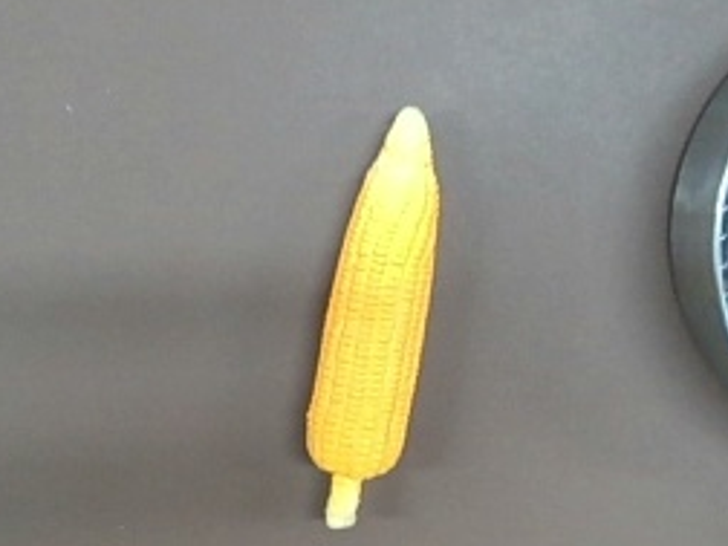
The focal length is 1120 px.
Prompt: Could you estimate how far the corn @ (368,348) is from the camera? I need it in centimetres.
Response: 53.0 cm

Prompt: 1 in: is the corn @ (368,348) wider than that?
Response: yes

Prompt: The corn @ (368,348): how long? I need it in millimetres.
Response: 208 mm

